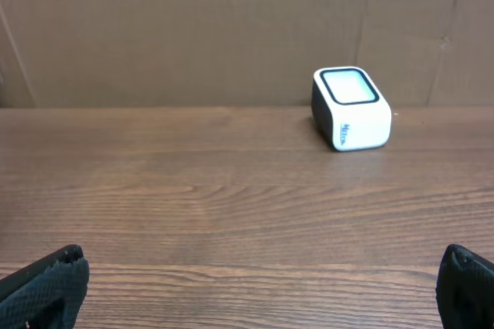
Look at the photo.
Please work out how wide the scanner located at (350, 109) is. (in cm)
11.6 cm
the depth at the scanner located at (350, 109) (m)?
0.449 m
